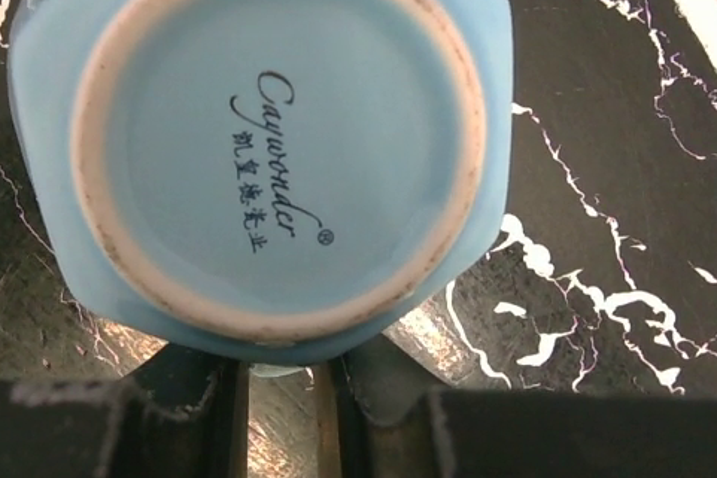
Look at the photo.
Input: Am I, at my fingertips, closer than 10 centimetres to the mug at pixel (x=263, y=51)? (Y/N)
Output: Y.
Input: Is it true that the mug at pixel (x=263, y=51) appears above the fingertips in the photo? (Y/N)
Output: Y.
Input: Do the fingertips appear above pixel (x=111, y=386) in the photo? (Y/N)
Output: Y.
